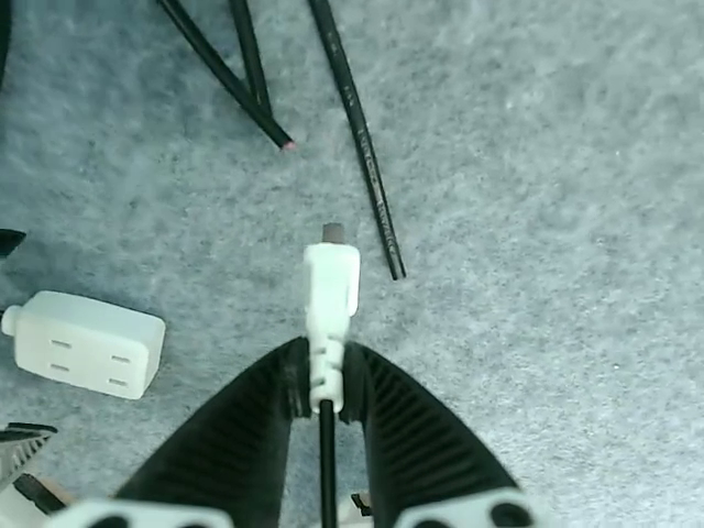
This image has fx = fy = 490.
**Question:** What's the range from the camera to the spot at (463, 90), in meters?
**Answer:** 0.159 meters

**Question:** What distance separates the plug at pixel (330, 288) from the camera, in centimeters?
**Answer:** 12.6 centimeters

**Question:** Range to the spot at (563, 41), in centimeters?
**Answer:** 15.2 centimeters

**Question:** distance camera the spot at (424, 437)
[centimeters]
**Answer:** 9.4 centimeters

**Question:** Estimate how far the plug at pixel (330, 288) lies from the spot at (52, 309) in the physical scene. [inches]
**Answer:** 4.7 inches

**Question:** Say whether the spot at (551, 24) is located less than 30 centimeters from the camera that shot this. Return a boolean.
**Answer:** true

